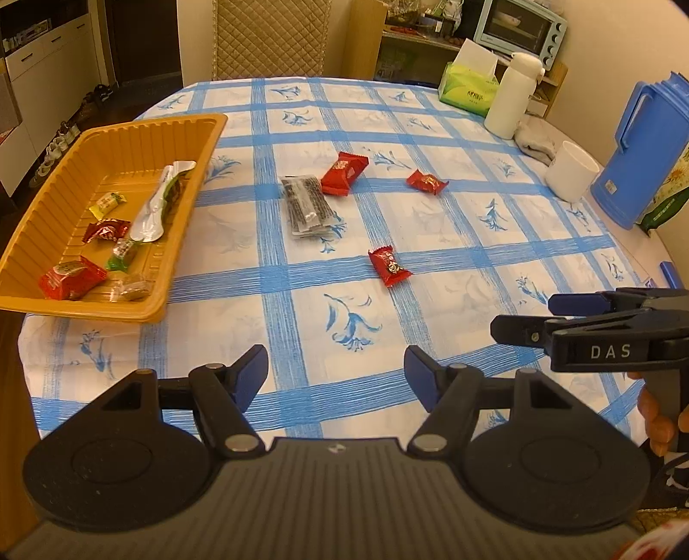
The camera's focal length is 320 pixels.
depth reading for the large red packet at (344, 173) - 350 millimeters
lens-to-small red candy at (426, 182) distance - 383 millimeters
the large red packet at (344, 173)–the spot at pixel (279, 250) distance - 118 millimeters
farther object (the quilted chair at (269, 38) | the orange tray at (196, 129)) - the quilted chair
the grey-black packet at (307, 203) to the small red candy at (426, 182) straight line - 161 millimeters
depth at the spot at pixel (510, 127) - 526 millimeters
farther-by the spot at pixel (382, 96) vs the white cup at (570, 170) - 162 millimeters
